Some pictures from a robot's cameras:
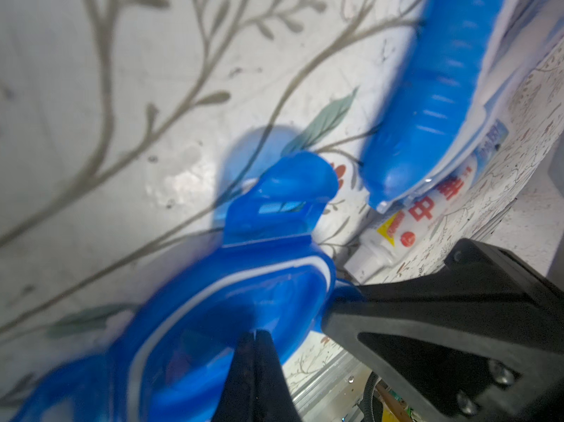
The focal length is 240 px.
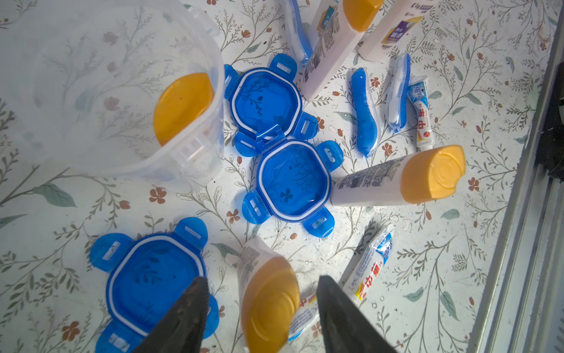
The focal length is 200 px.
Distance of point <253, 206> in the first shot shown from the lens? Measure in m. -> 0.069
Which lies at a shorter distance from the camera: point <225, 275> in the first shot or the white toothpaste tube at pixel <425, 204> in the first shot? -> point <225, 275> in the first shot
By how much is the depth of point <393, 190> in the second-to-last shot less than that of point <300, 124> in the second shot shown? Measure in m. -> 0.140
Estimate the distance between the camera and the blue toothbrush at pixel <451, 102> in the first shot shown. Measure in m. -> 0.078
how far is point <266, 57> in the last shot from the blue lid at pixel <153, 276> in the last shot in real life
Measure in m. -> 0.250
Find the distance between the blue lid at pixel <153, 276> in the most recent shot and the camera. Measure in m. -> 0.186
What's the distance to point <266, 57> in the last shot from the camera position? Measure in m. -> 0.236
